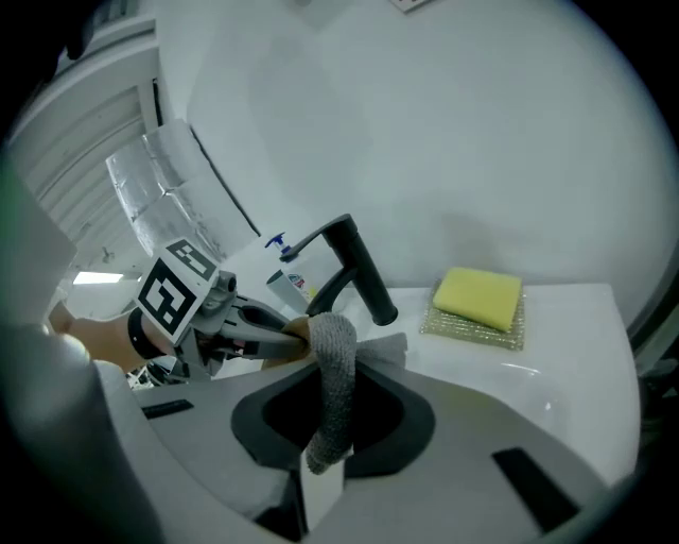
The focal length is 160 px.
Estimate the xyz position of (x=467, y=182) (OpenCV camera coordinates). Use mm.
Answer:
(149, -107, 144)

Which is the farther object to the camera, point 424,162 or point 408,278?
point 408,278

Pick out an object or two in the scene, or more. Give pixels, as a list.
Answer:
- grey cloth [334, 384]

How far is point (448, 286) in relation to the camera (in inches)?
7.21

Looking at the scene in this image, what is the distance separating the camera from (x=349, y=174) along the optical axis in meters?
0.232

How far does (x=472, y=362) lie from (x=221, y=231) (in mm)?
730

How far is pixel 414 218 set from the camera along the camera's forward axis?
0.216 meters

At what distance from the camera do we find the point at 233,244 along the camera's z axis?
524 millimetres

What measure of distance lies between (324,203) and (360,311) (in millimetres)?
224

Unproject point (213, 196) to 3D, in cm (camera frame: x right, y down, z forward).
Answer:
(-46.7, -28.4, 46.3)

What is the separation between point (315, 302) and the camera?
174 millimetres

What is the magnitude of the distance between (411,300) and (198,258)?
301mm

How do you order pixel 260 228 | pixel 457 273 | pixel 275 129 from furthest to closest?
1. pixel 260 228
2. pixel 275 129
3. pixel 457 273

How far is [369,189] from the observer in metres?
0.230

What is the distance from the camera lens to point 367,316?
285mm

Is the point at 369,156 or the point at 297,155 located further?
the point at 297,155

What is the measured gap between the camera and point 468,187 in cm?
14.7

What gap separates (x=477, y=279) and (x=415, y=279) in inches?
5.00
